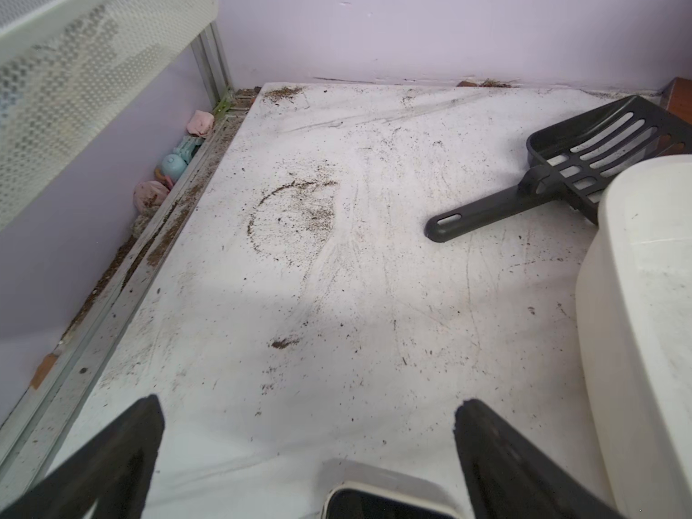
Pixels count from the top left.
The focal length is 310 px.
(1) What is the full left/right, up/down, forward/back move of the jaws toward the black slotted scoop (inches)? Tell me briefly.
Solution: Roughly 10.3 in to the right, 1.1 in up and 9.5 in forward.
